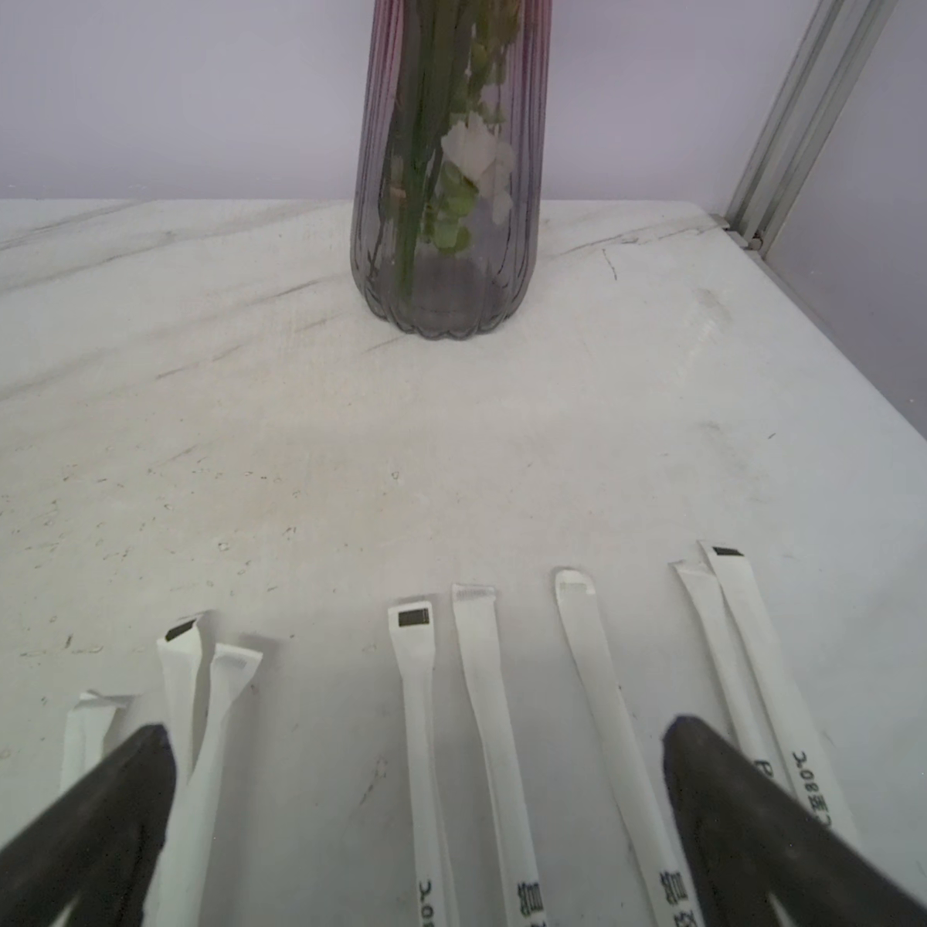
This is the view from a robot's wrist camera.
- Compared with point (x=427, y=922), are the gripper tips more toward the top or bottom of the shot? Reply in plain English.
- The gripper tips are nearer the top of the shot than point (x=427, y=922).
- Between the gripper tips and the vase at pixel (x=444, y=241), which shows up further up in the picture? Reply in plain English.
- In the picture, the vase at pixel (x=444, y=241) appears further up.
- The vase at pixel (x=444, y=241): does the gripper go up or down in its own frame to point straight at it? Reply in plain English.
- For pointing at the vase at pixel (x=444, y=241), the required vertical shift in the tool frame is up.
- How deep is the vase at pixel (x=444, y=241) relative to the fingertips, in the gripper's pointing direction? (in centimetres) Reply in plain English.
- Moving straight along its axis, the tool tip reaches the level of the vase at pixel (x=444, y=241) after 20.3cm.
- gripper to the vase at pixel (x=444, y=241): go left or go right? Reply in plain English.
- Measured against the claw, the vase at pixel (x=444, y=241) lies right.
